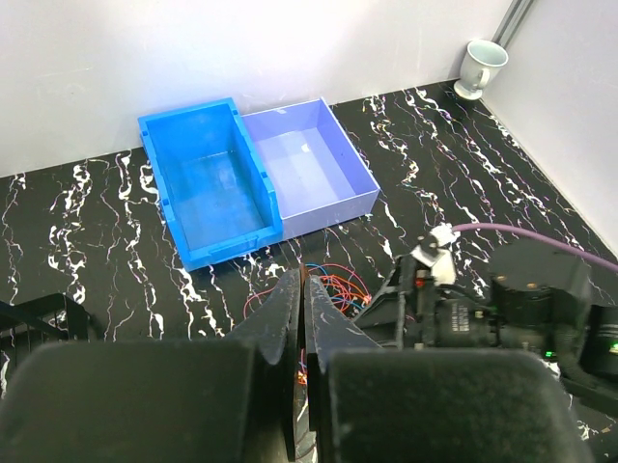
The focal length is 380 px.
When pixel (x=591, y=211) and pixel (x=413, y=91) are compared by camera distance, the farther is pixel (x=413, y=91).
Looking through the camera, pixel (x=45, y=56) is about 0.50 meters away.
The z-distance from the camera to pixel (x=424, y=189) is 0.70 meters.
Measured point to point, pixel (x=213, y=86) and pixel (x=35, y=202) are 0.35 meters apart.
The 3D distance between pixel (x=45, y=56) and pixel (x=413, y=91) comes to 0.68 meters.
